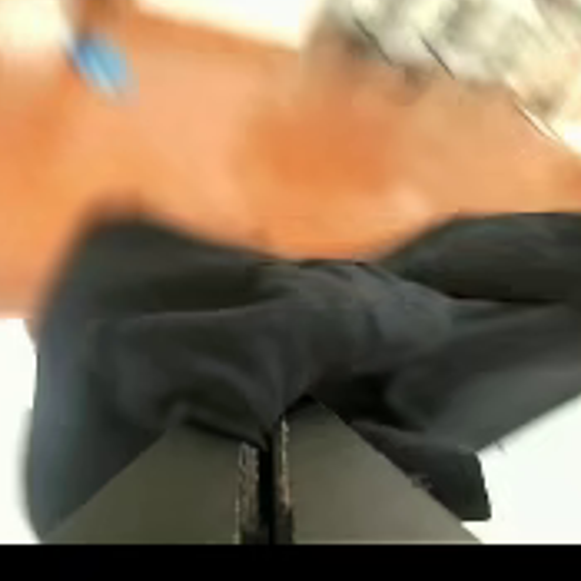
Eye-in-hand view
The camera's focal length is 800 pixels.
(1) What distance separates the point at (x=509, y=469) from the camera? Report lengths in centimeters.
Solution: 91.7 centimeters
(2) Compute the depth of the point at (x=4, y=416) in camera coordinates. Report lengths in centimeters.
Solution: 72.6 centimeters
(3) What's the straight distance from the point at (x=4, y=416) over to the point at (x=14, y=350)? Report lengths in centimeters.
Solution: 7.8 centimeters
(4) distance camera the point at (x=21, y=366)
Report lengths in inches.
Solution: 30.3 inches
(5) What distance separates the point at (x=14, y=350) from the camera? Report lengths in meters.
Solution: 0.779 meters
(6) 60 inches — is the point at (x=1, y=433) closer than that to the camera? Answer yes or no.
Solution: yes
